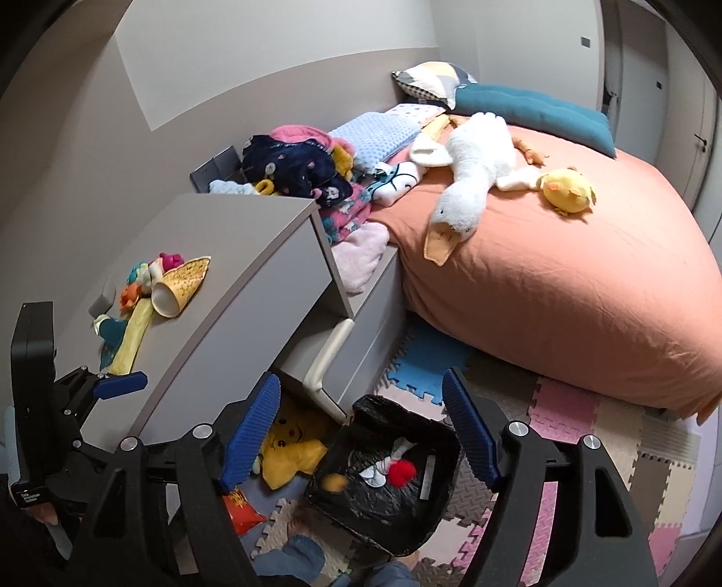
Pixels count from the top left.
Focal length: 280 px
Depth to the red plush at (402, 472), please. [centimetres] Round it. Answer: 74
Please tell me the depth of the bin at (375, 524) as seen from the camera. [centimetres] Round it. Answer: 61
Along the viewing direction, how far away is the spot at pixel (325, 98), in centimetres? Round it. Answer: 94
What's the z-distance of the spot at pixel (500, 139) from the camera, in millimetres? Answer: 807
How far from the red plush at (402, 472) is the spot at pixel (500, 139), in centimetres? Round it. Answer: 120
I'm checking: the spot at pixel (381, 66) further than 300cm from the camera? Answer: No.
